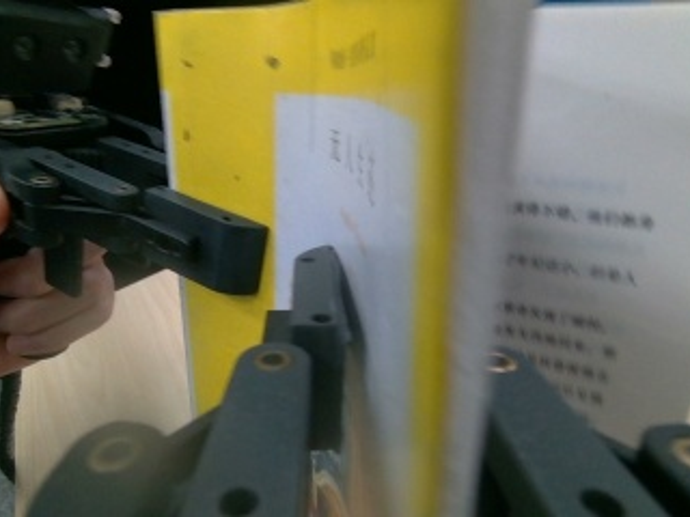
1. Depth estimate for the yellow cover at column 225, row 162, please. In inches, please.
approx. 5.8 in
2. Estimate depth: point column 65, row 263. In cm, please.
approx. 15.5 cm
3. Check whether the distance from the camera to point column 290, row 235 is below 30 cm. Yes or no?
yes
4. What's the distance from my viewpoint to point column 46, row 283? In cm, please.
approx. 16.4 cm
